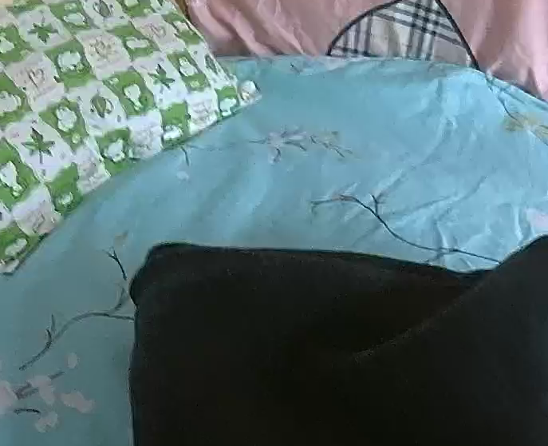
In this image, the depth of point x=276, y=9 is roughly 55.4 centimetres.
The vector from point x=371, y=266 to point x=462, y=301 has a length of 4.4 centimetres.
Of point x=226, y=195 and point x=371, y=266, the more distant from the viewpoint is point x=226, y=195.
Between point x=499, y=240 and point x=506, y=74, the lens is nearest to point x=499, y=240.
Judging by eye, point x=91, y=142 is 40.2 centimetres from the camera.
Seen from the camera, point x=462, y=301 lies at a depth of 17.7 centimetres.
Point x=499, y=240 and point x=91, y=142 are 33.6 centimetres apart.
